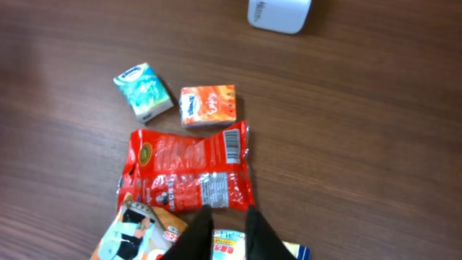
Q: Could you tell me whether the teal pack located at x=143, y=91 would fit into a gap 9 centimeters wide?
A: yes
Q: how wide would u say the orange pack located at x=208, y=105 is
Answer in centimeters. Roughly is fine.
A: roughly 7 centimeters
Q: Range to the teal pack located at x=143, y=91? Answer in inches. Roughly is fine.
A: roughly 12 inches
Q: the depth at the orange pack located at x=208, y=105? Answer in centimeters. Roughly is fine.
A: roughly 31 centimeters
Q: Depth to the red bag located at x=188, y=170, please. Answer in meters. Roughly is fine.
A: roughly 0.28 meters
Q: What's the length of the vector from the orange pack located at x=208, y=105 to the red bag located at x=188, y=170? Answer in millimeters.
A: roughly 88 millimeters
